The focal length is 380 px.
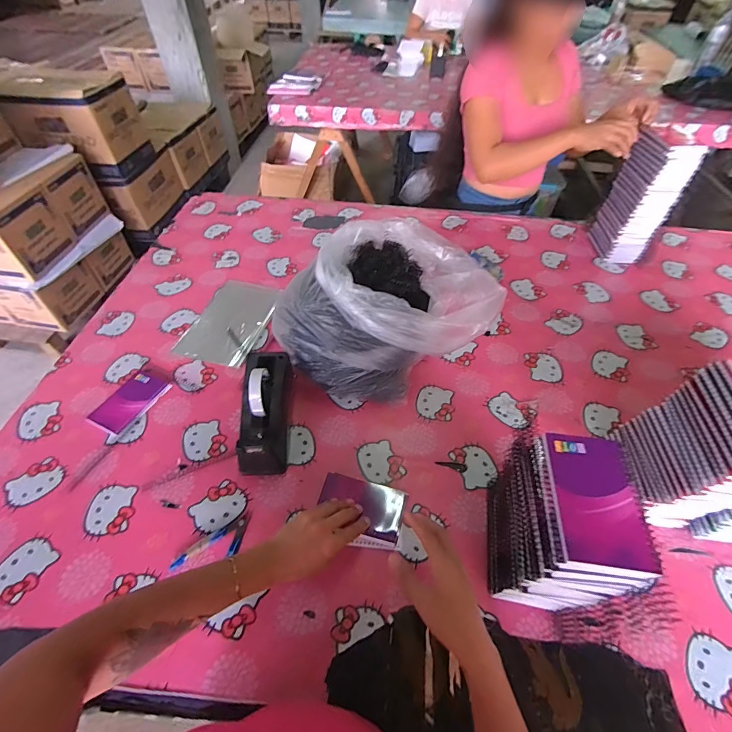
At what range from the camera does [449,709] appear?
46.9 cm

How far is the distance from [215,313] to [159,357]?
0.536 feet

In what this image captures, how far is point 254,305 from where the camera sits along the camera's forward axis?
3.024ft

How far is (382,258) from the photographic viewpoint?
0.716m

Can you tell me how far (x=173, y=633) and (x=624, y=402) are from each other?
2.698 ft

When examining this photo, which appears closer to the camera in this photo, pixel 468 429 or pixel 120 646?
pixel 120 646

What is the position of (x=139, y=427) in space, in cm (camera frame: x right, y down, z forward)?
(-42.6, 11.7, 71.2)

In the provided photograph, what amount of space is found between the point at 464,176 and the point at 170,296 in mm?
965

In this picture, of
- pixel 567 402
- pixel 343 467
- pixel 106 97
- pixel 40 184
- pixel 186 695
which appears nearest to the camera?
pixel 186 695

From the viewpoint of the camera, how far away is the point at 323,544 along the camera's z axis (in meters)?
0.502

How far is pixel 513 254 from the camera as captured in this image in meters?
1.070

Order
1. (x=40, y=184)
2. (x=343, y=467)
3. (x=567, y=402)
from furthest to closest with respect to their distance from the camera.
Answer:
1. (x=40, y=184)
2. (x=567, y=402)
3. (x=343, y=467)

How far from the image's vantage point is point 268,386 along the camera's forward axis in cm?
64.9

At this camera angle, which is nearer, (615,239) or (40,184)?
(615,239)

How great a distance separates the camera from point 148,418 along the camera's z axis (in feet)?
2.375

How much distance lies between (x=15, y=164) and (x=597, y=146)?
242.2 cm

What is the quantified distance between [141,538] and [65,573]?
0.342ft

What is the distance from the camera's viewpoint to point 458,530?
1.968 ft

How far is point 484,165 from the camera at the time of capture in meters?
0.998

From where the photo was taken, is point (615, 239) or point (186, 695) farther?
point (615, 239)

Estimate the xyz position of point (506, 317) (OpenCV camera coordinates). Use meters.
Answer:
(0.333, -0.115, 0.899)

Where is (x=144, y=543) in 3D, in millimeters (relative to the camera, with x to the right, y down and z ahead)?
(-343, 275, 587)

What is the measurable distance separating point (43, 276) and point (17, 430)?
1519 mm
